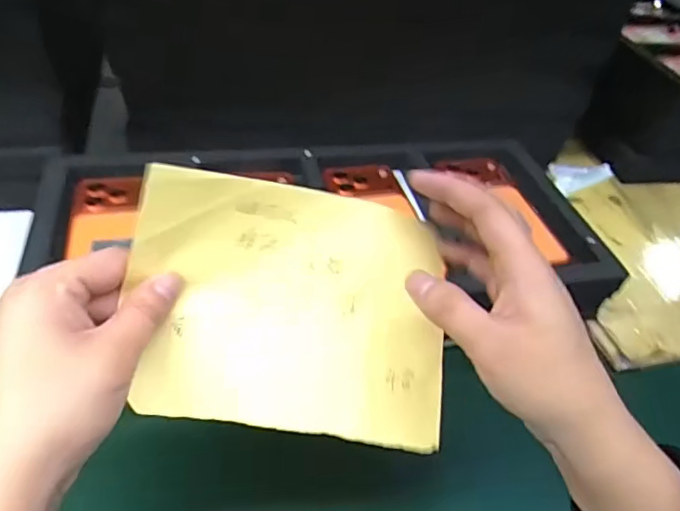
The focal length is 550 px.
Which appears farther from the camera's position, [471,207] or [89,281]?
[471,207]

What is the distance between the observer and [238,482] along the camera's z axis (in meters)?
0.406

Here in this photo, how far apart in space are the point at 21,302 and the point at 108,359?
1.65 inches

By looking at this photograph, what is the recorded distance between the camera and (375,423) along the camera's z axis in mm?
300

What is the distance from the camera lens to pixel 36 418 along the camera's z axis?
8.14 inches

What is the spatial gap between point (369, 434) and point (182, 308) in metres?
0.120

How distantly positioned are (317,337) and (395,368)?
0.050 m

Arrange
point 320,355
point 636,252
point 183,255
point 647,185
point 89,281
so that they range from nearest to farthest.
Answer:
point 89,281, point 183,255, point 320,355, point 636,252, point 647,185

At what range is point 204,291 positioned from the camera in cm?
28.2

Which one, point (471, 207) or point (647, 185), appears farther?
point (647, 185)

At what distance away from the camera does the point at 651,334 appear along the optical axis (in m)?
0.544

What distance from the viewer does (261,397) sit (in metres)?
0.287

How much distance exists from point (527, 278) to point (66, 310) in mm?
209

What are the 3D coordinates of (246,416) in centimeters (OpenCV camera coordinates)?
(-4.8, 8.2, 28.0)

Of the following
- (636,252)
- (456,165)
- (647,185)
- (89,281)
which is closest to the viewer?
(89,281)

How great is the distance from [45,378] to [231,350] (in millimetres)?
93

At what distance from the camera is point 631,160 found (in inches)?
31.26

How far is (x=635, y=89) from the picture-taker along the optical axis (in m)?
0.754

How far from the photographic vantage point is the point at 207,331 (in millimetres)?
282

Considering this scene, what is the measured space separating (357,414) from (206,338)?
0.297 ft

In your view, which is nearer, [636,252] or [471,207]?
[471,207]

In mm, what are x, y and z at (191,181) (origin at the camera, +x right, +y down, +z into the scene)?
(-70, -35, 260)

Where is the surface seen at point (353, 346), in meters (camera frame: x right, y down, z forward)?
(0.008, 0.051, 0.305)
